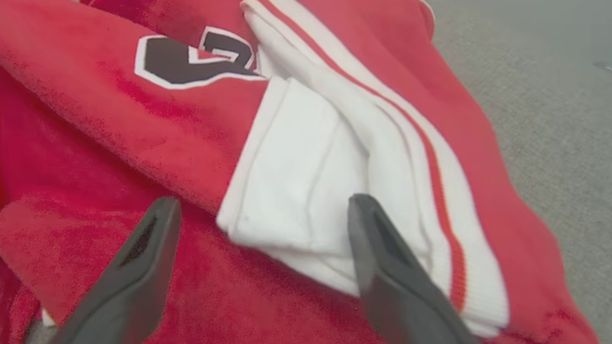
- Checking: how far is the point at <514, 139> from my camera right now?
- Approx. 215 millimetres.
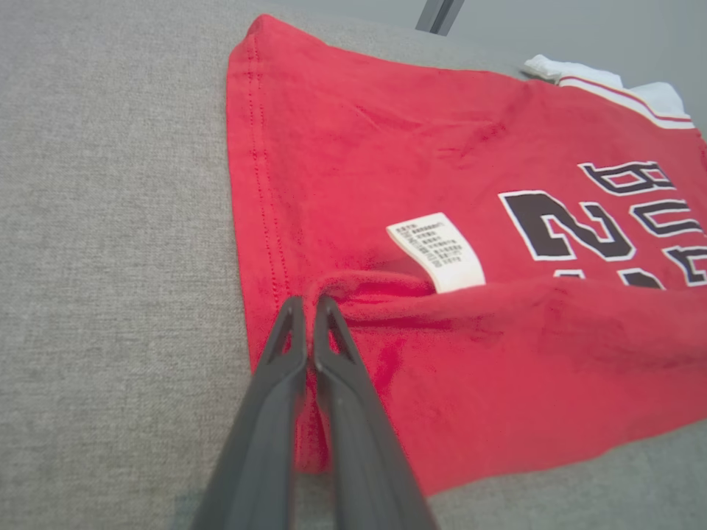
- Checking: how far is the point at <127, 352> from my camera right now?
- Approx. 113 millimetres.
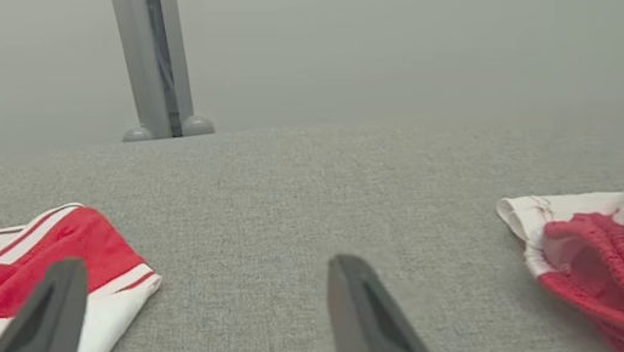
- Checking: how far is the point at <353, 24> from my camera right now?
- Approx. 695 millimetres.
